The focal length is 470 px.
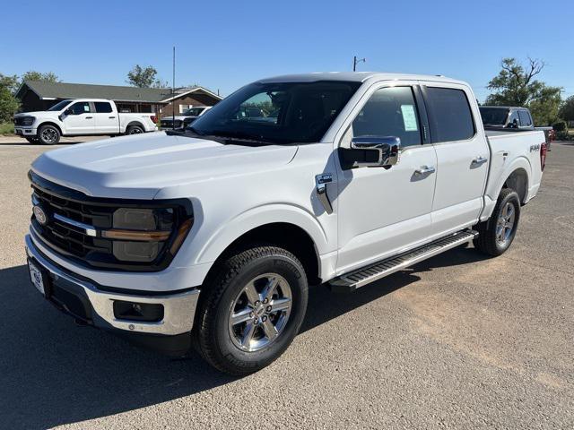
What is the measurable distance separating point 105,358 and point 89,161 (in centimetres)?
134

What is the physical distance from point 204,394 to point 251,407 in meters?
0.31

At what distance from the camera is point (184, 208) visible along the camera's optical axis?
8.16ft

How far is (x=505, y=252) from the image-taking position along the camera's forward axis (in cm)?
582

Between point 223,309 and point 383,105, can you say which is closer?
point 223,309

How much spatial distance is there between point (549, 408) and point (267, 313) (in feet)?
5.82

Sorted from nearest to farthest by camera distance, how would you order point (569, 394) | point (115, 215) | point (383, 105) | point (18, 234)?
point (115, 215) < point (569, 394) < point (383, 105) < point (18, 234)

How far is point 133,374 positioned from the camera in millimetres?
3053

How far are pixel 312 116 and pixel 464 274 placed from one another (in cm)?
259

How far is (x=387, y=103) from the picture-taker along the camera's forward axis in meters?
3.82

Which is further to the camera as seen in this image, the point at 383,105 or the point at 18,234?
the point at 18,234

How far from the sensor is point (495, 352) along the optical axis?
11.2 feet

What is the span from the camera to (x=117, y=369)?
3088mm

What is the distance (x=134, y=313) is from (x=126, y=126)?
67.7 feet

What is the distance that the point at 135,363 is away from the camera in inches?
125

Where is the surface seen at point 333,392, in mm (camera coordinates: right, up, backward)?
(283, -1089, -2893)

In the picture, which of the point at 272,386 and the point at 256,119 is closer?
the point at 272,386

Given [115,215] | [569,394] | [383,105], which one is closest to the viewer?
[115,215]

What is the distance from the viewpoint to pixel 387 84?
12.6 feet

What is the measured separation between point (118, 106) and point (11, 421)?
164 ft

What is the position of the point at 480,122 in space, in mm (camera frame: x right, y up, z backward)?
(2017, 969, -4934)

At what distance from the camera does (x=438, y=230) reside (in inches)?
173

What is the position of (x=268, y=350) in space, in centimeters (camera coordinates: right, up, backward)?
(-12, -89, -311)
